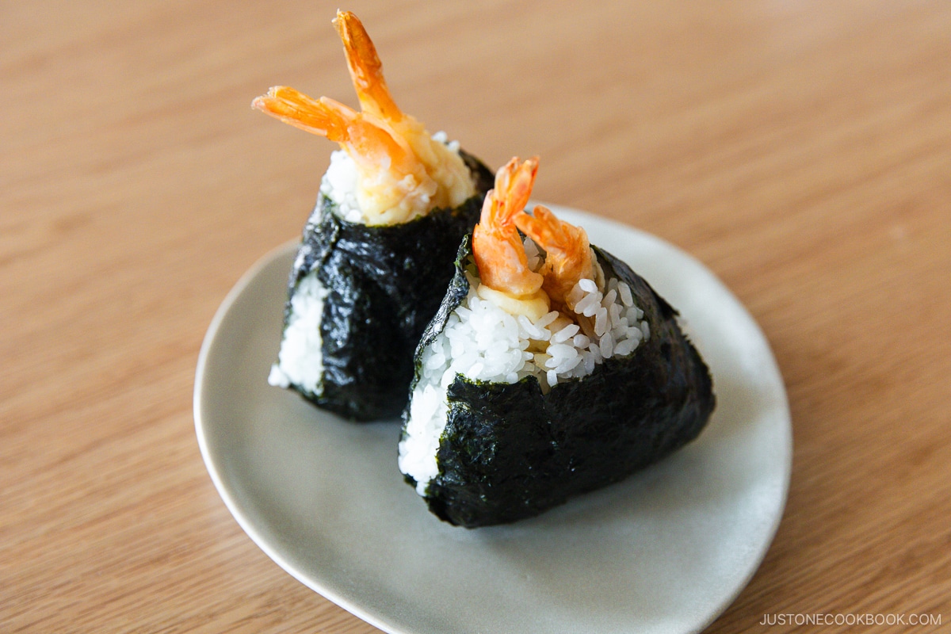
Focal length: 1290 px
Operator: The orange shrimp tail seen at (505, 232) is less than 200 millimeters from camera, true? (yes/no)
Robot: No.
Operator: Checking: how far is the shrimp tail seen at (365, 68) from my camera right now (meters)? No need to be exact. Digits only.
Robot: 0.33
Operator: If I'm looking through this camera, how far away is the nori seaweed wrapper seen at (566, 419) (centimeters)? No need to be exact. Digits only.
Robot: 33
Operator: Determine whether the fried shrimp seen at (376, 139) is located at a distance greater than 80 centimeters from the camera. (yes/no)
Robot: No.
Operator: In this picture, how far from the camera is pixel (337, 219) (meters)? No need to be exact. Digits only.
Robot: 0.35
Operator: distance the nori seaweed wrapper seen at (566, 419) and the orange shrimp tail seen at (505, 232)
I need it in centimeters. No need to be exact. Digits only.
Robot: 5
